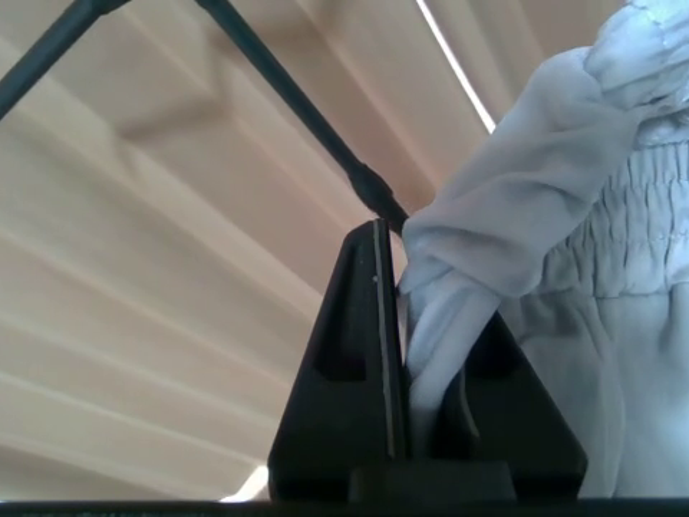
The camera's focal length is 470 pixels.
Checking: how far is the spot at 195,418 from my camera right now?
115.1 cm
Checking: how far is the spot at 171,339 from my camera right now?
92.6 cm
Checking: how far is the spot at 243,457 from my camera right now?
135.9 cm
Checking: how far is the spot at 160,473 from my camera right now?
133.6 cm
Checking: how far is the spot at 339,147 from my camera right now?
49.7 cm
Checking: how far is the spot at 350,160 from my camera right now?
50.8 cm
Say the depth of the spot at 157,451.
123.5 cm
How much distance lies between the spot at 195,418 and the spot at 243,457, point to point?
28.6 cm
